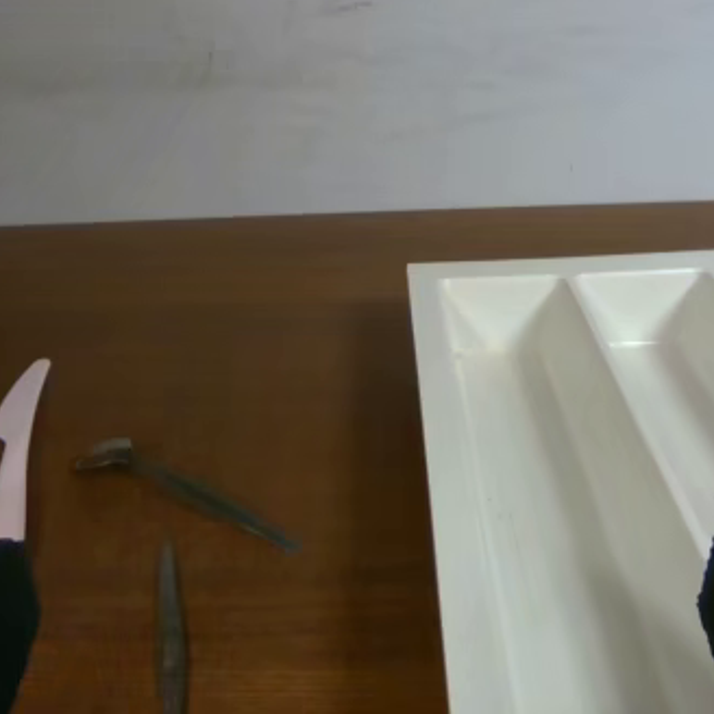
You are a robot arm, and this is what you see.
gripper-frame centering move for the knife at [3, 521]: left: 17.3 centimetres, then down: 15.4 centimetres
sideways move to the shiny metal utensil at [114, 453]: left: 13.4 centimetres
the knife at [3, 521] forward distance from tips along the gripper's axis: 18.2 centimetres
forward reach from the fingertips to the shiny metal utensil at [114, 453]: 22.5 centimetres
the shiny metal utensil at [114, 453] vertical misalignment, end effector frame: down: 14.7 centimetres
